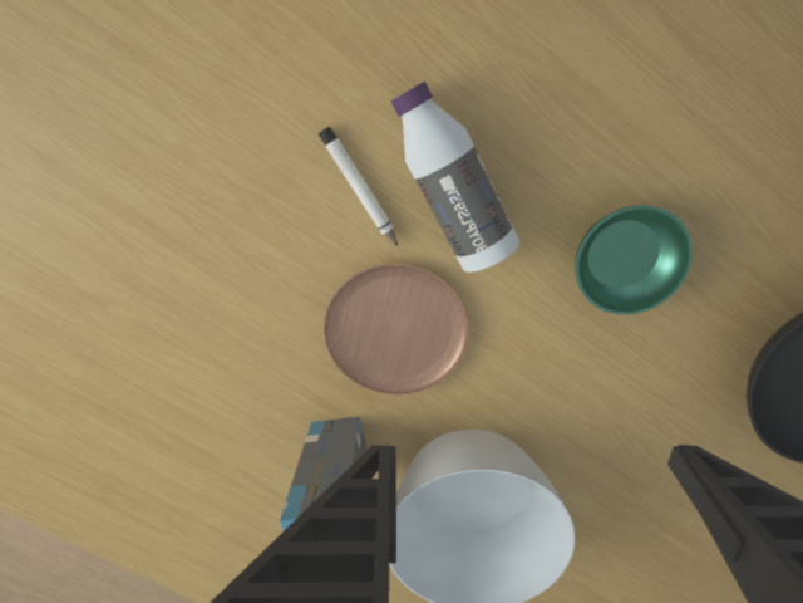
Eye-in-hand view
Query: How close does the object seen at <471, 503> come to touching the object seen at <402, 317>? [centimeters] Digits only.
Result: 5.8
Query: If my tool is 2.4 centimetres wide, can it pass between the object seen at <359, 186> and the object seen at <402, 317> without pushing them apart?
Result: No
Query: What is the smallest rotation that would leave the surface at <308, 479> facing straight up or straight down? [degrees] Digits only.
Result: 90
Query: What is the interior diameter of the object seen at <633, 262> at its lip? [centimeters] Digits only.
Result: 9.1
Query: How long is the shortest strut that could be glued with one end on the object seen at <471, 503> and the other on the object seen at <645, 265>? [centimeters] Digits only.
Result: 15.8
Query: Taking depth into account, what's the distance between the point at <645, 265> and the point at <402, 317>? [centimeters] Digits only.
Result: 22.5
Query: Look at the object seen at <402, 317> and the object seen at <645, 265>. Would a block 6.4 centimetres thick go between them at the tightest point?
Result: Yes
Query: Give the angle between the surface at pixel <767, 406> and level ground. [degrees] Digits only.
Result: 39
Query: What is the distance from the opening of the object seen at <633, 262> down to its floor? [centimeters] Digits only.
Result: 2.2
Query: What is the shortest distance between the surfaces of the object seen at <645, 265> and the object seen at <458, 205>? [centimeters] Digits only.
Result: 5.1
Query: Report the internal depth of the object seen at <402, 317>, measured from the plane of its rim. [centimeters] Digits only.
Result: 0.9
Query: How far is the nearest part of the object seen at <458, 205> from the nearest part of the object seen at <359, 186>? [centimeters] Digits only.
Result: 4.1
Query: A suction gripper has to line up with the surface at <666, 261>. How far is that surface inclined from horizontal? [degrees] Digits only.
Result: 44
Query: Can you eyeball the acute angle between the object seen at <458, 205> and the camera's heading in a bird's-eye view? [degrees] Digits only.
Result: 33
